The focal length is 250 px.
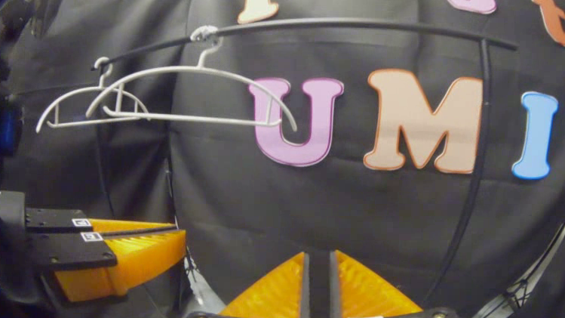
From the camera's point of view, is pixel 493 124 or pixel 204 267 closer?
pixel 493 124

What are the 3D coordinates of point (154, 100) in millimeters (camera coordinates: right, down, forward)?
(-494, -245, 795)

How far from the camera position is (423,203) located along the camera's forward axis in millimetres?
603

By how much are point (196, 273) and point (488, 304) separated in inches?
54.29

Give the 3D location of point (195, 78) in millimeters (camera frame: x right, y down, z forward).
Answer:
(-341, -343, 833)

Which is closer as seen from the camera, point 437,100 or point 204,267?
point 437,100

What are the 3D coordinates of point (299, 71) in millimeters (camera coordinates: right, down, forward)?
(45, -306, 698)

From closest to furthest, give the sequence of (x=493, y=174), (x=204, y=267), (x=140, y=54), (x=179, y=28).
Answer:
(x=140, y=54) < (x=493, y=174) < (x=179, y=28) < (x=204, y=267)

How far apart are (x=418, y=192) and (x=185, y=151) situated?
2.701 ft

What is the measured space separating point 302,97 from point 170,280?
1046mm

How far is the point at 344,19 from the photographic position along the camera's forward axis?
0.299 metres

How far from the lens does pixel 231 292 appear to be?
890 mm

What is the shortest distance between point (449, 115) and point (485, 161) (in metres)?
0.194

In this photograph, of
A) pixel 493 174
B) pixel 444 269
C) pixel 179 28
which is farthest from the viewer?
pixel 179 28

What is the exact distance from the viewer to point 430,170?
1.900 ft

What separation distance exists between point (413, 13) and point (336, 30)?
245 mm

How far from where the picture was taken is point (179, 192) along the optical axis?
0.917 m

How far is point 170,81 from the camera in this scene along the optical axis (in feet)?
2.774

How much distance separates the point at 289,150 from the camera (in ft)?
2.510

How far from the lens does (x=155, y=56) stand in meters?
0.714

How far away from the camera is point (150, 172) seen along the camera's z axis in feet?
2.731

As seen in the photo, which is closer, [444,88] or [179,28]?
[444,88]

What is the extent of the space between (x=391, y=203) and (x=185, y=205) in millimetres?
770
